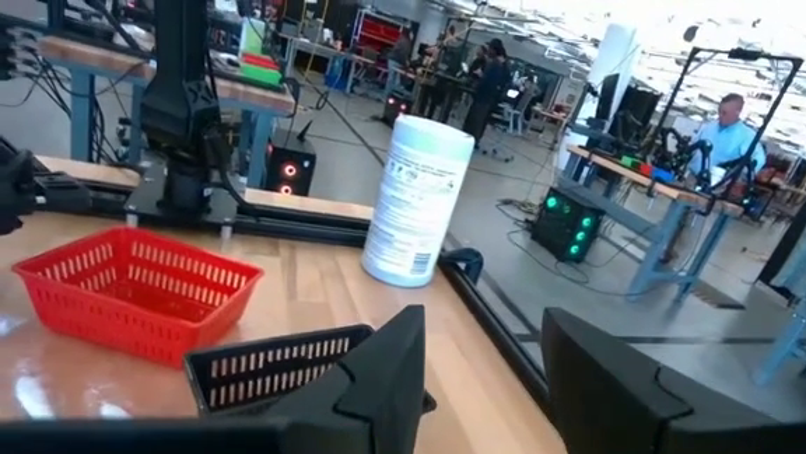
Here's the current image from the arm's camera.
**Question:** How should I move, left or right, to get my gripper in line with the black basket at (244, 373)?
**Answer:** Going by the photo, left.

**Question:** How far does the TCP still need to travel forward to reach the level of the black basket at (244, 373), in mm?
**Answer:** Close to 198 millimetres.

